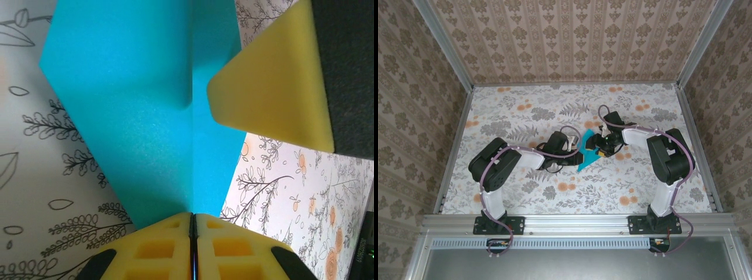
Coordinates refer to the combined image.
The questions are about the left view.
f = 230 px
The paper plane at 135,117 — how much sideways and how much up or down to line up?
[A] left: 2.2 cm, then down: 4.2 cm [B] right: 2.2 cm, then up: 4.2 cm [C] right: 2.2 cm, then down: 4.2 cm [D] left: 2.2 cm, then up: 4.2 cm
[D]
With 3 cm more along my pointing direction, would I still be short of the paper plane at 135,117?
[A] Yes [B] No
[B]
